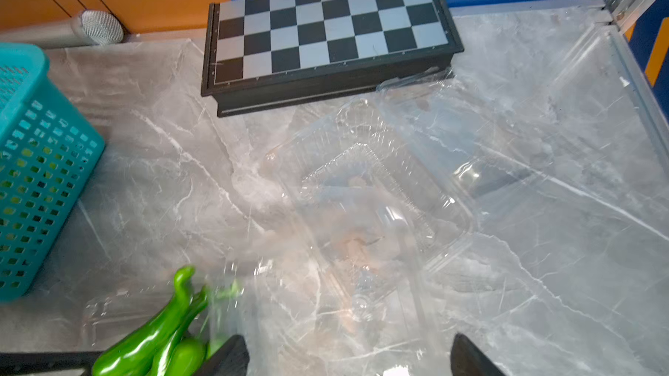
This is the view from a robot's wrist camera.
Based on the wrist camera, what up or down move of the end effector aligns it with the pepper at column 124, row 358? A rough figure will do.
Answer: Down 91 millimeters
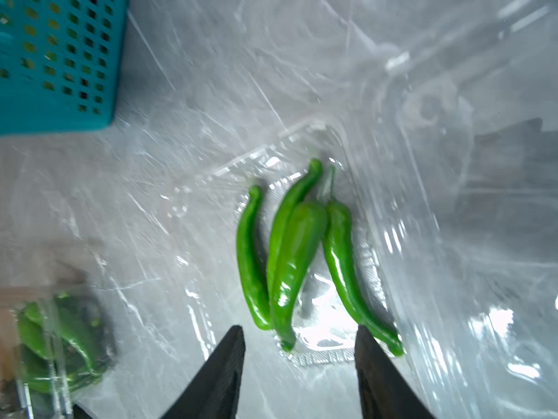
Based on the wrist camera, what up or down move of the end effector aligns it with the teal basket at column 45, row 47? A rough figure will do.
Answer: Up 108 millimeters
